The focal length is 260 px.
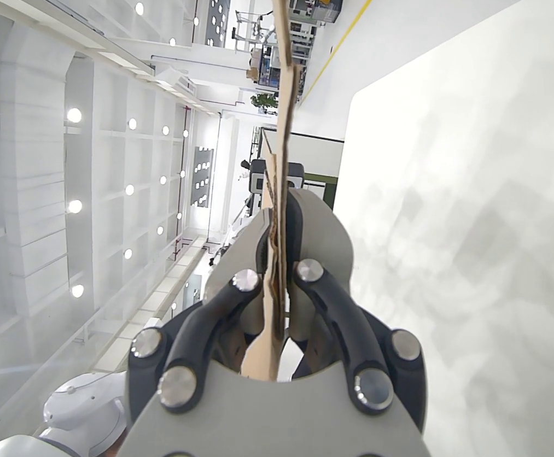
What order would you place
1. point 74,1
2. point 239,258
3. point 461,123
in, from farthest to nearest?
point 74,1
point 461,123
point 239,258

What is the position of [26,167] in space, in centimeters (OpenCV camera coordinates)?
(-360.4, -86.3, 360.8)

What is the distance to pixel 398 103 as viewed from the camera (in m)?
0.368

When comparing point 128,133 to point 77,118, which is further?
point 128,133

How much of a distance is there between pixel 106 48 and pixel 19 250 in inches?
128.88

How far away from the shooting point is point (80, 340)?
15.021ft

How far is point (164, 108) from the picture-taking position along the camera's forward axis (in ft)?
20.396

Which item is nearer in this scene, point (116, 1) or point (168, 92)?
point (116, 1)

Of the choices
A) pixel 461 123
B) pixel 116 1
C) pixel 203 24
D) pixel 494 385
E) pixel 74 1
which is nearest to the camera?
pixel 494 385

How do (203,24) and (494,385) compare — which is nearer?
(494,385)

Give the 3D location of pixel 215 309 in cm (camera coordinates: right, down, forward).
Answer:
(-1.8, 2.3, 7.8)

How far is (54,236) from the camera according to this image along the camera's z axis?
4198 mm

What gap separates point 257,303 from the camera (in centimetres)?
8.5

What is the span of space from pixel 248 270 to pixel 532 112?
0.768ft

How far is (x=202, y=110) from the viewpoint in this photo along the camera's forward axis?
22.095 ft

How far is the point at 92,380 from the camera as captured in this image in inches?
20.19

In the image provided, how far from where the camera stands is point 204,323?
2.88 inches

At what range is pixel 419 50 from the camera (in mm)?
1348

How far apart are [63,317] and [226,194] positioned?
3.976 meters

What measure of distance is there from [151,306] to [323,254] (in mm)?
6706

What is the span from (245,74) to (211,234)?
3.875 meters

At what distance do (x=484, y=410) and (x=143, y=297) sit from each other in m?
6.837

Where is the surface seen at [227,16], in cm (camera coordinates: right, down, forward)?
(-124.2, -524.4, 579.9)
